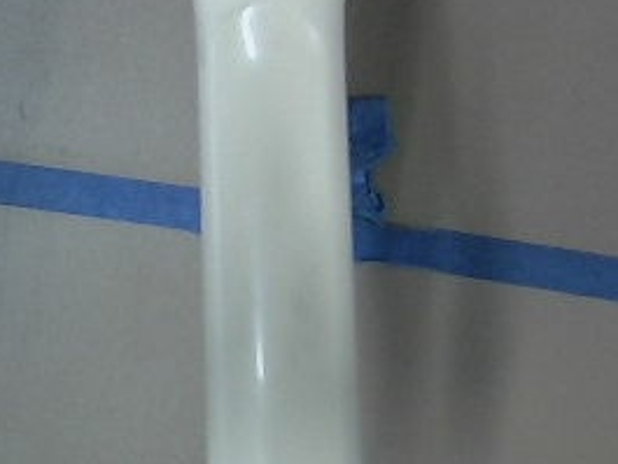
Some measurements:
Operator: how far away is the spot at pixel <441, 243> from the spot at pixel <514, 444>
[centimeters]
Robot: 4.8 centimeters
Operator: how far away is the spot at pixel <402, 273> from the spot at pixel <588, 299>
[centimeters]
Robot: 3.8 centimeters
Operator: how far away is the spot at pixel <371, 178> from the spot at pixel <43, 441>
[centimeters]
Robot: 9.0 centimeters
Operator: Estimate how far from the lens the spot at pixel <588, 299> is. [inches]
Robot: 8.8 inches
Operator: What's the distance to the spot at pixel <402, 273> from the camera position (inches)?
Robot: 8.7 inches
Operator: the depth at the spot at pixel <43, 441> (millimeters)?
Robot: 230 millimeters
